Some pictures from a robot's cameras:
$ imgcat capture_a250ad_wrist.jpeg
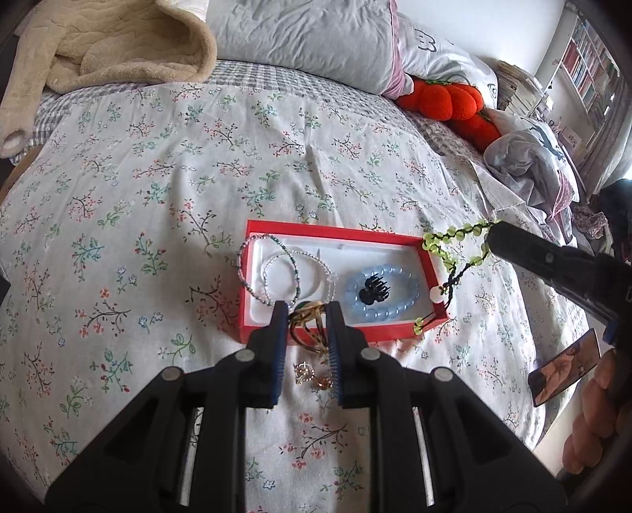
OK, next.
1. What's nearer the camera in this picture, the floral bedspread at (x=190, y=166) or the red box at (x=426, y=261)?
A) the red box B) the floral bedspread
A
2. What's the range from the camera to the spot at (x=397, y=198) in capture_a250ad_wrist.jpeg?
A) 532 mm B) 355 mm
B
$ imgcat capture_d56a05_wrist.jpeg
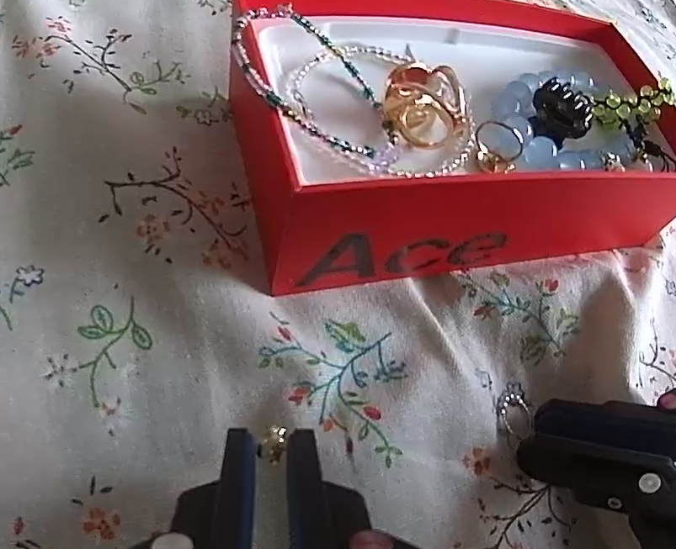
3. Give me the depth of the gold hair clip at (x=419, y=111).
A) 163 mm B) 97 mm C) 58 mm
A
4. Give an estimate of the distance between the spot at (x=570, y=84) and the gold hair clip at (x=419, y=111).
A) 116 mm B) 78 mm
B
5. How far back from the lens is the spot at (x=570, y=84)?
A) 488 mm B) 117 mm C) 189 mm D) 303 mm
C
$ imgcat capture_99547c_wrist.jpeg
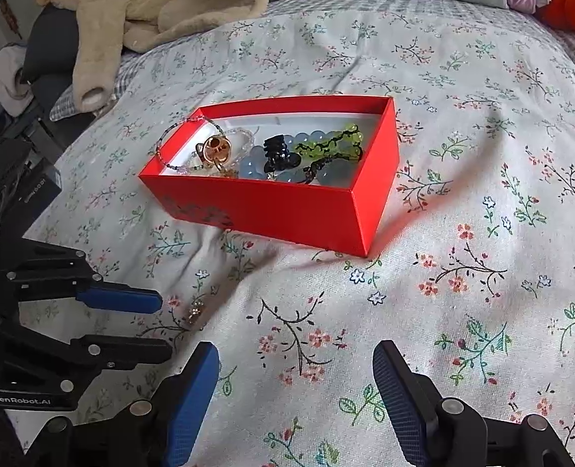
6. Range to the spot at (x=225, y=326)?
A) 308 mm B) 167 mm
B
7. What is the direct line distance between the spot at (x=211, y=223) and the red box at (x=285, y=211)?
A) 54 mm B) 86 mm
B
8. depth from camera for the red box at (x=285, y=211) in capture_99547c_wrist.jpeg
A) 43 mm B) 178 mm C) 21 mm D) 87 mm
B
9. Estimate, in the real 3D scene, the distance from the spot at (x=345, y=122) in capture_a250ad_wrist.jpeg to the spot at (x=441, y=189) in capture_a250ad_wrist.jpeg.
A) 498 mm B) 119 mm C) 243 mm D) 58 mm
C
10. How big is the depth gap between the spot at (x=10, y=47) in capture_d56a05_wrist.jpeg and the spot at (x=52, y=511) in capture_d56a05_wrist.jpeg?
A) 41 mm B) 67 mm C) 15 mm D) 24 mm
B
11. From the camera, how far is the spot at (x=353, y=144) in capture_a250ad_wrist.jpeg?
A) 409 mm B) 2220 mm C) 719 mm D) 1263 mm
A
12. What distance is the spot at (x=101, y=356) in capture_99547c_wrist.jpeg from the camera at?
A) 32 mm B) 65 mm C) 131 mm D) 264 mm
C
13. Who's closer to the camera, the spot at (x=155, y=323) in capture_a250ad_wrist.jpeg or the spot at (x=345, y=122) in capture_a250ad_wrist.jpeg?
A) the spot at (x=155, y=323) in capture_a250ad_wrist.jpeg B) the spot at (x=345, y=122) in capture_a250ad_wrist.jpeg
A
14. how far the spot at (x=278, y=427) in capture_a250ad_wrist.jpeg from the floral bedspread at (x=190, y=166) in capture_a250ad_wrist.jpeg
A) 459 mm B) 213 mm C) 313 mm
C
